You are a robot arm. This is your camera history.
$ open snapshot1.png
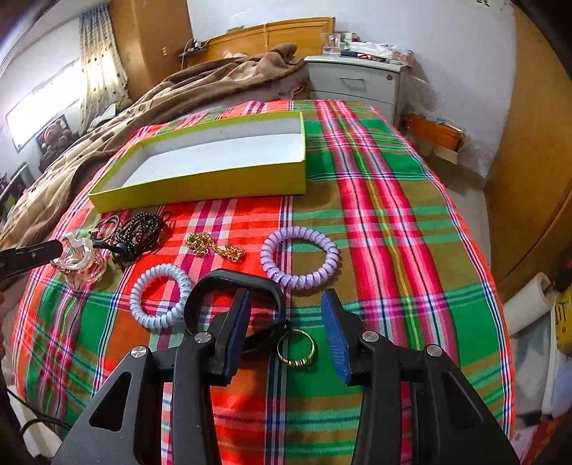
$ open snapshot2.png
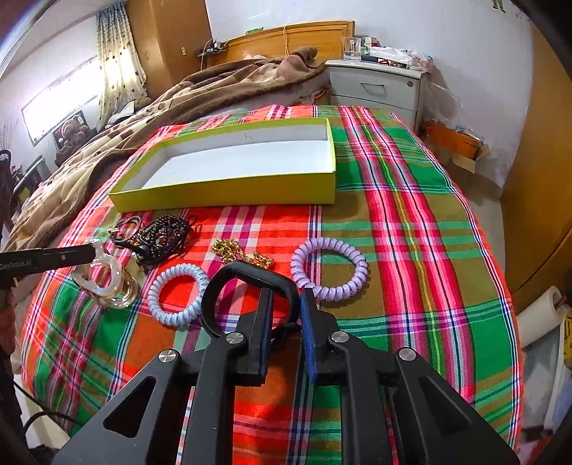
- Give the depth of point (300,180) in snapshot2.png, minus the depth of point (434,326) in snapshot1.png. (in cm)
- 6.8 cm
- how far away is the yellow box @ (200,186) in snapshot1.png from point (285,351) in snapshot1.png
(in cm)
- Approximately 15.6 cm
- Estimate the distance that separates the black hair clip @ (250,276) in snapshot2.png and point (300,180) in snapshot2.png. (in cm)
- Approximately 9.0 cm
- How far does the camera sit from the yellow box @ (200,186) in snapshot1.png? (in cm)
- Approximately 18.8 cm
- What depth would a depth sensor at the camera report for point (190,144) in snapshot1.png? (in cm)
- Approximately 29.9 cm
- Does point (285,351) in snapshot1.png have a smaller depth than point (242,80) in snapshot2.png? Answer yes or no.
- Yes
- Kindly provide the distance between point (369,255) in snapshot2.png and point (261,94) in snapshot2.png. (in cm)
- Approximately 69.1 cm
